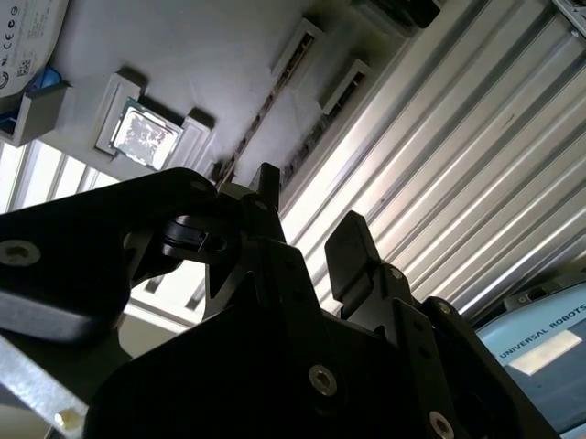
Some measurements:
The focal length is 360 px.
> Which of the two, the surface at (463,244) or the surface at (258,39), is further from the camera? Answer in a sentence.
Looking at the surface at (463,244) and the surface at (258,39), the one further back is the surface at (463,244).
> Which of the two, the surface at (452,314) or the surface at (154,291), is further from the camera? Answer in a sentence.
Looking at the surface at (452,314) and the surface at (154,291), the one further back is the surface at (154,291).
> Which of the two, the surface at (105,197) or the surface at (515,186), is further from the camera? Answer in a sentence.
Looking at the surface at (105,197) and the surface at (515,186), the one further back is the surface at (515,186).
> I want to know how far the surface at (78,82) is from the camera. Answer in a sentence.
From the lens, the surface at (78,82) is about 22.1 cm away.
